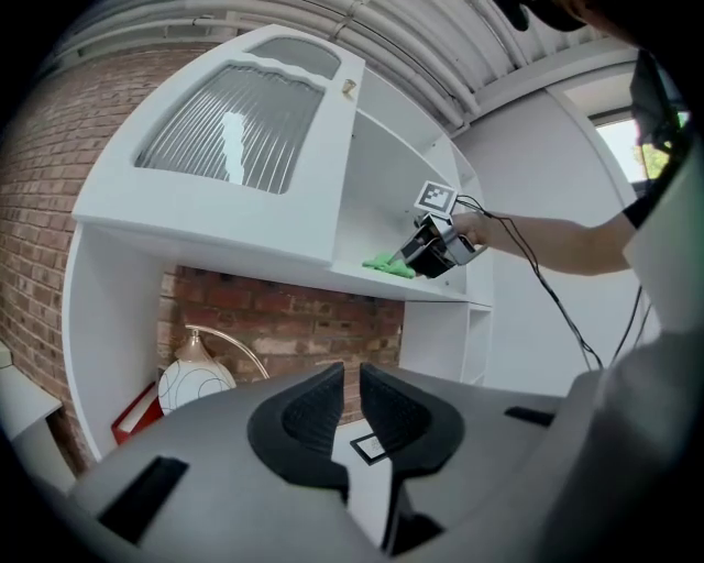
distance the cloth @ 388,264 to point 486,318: 54.7 centimetres
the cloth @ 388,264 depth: 31.5 centimetres
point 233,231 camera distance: 12.3 centimetres
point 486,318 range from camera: 54.2 centimetres
